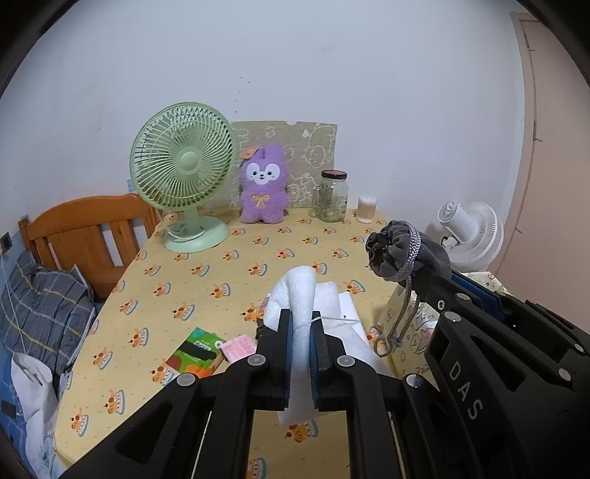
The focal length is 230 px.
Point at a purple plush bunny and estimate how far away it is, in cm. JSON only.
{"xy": [263, 186], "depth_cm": 57.3}
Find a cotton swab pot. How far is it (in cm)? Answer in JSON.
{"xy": [366, 209], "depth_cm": 63.5}
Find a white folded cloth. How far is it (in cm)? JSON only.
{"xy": [301, 291], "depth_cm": 11.8}
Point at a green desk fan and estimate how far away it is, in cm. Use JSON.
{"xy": [183, 173], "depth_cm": 35.3}
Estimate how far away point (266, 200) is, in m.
0.58
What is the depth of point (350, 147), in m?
0.64
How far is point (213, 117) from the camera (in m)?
0.35
